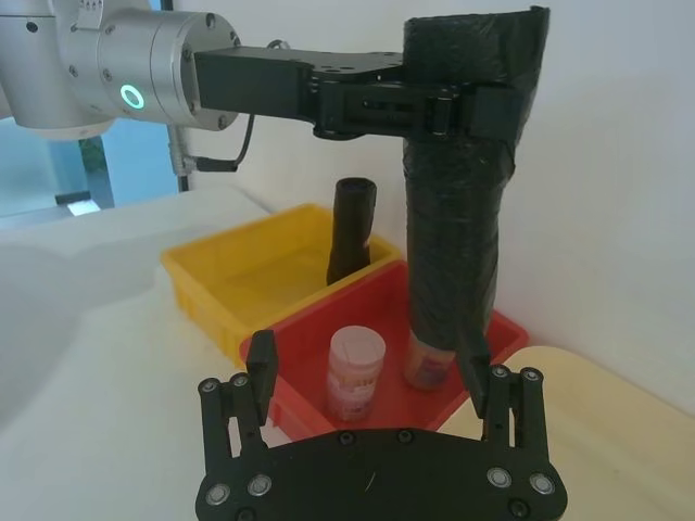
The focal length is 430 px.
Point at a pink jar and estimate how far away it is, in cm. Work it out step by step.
Position in the image: (358, 347)
Opposite edges: (350, 420), (360, 326)
Apparent span = sqrt((360 - 350)^2 + (420 - 326)^2) = 95 px
Real span ≈ 8.9 cm
Depth = focal length * real span / apparent span = 430 * 8.9 / 95 = 40.3 cm
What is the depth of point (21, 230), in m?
0.595
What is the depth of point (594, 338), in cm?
40.8
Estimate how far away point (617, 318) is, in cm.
38.8
